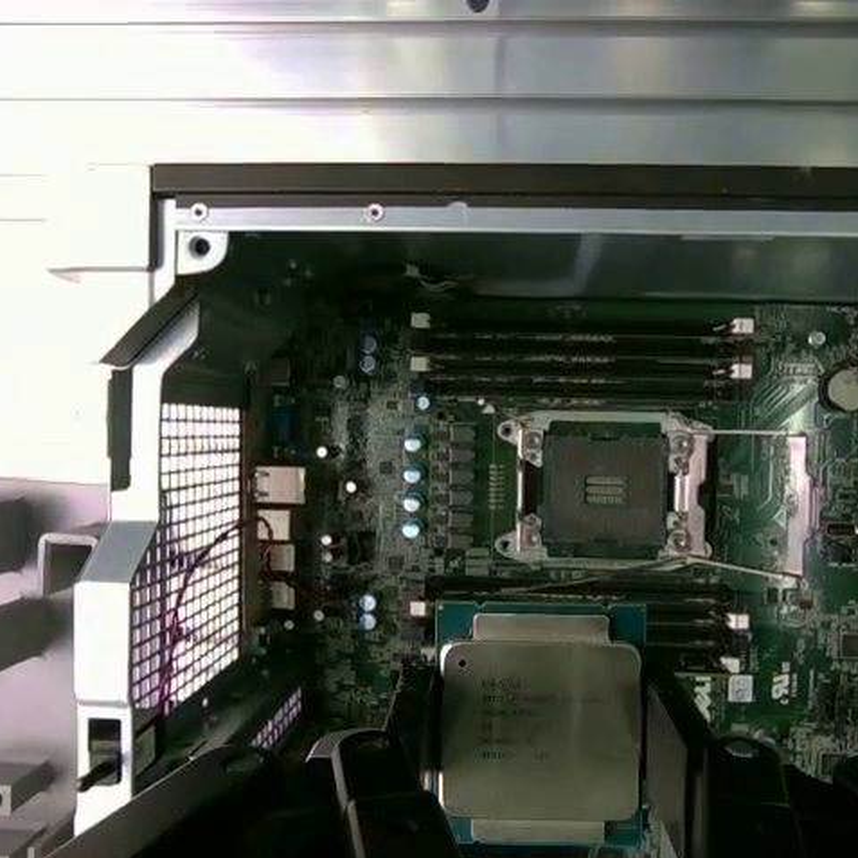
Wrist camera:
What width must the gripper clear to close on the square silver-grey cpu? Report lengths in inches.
1.6 inches
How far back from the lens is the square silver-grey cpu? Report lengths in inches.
5.9 inches
